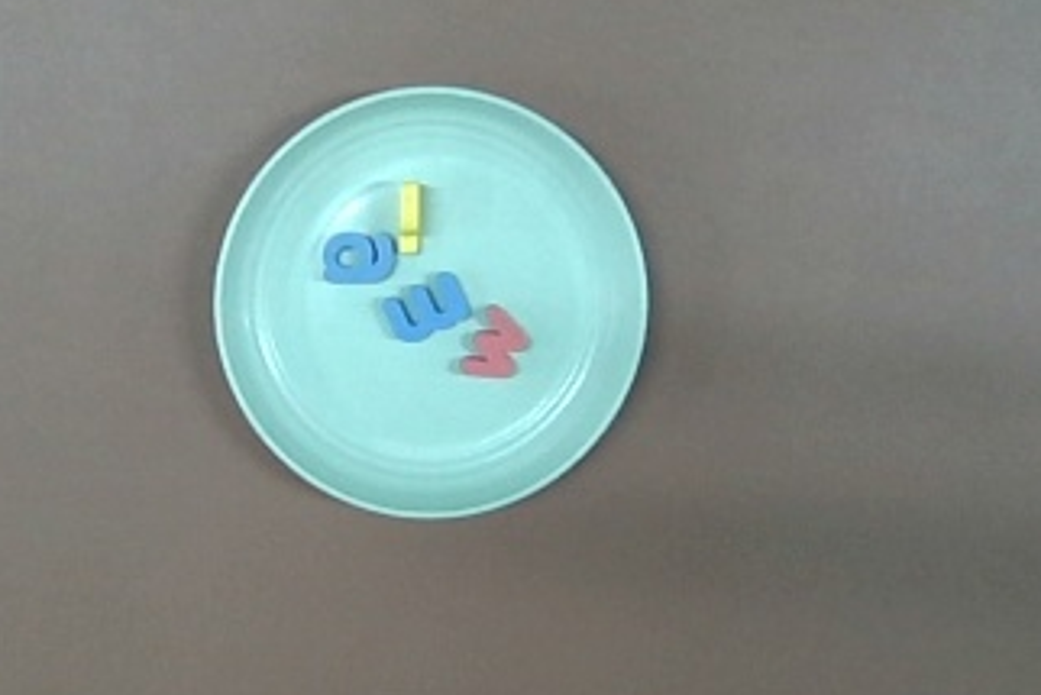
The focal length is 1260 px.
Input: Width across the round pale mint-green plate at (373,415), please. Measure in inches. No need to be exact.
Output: Best guess: 8in.
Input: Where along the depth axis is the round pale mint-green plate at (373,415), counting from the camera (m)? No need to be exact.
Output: The depth is 0.60m.
